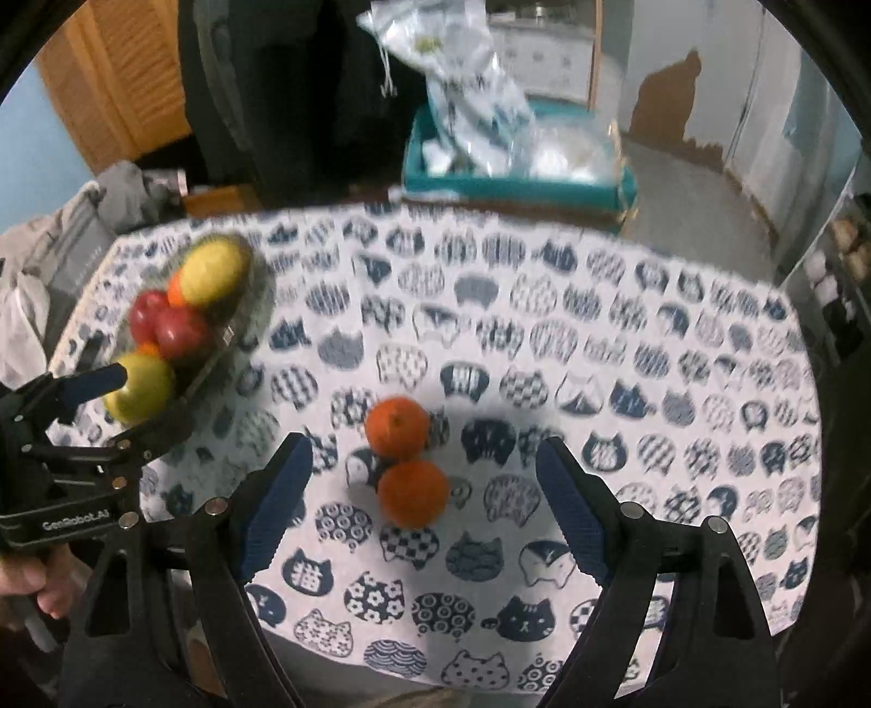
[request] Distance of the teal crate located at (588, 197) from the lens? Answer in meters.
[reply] About 0.400 m from the camera.
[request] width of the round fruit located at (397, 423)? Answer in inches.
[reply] I'd put it at 1.7 in.
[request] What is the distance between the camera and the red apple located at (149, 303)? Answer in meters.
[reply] The depth is 0.291 m.
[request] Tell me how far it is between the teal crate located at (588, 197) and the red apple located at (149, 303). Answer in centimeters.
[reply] Estimated: 58.4 cm.
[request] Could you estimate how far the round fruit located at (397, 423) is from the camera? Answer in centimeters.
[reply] 21.4 cm.
